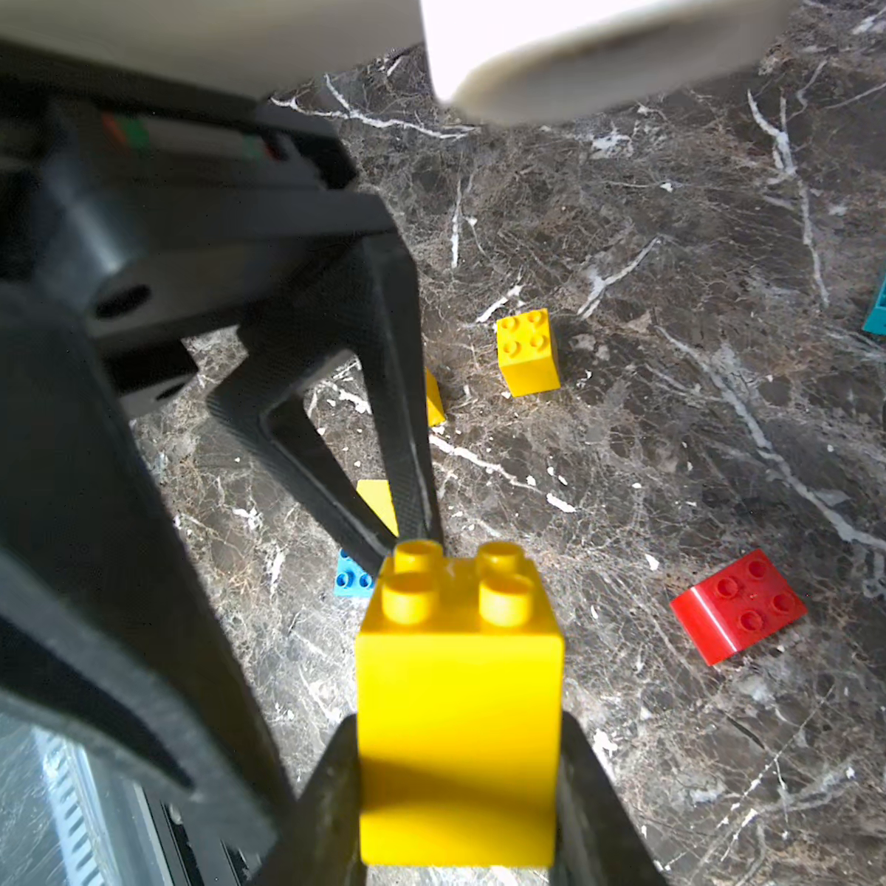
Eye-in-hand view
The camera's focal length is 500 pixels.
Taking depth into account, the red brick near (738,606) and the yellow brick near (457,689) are 20.8 centimetres apart.
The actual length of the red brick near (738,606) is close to 5.0 centimetres.
